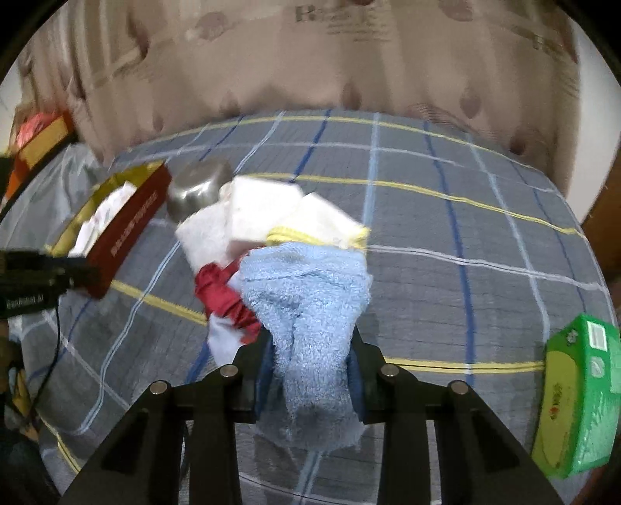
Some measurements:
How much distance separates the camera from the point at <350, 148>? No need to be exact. 35 centimeters
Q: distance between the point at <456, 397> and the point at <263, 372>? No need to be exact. 7 centimeters
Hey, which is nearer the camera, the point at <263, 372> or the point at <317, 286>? the point at <263, 372>
